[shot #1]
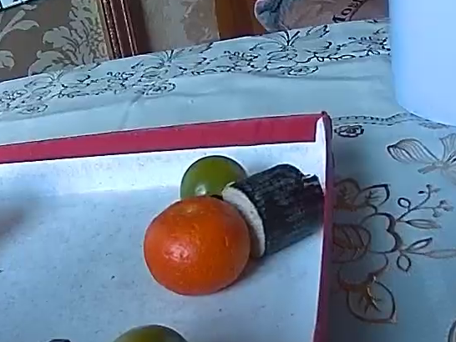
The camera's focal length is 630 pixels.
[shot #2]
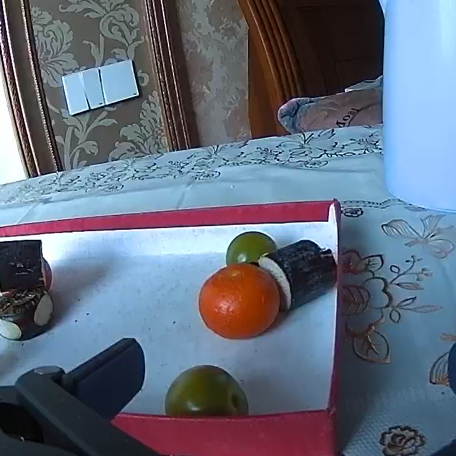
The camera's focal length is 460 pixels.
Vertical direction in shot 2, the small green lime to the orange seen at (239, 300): up.
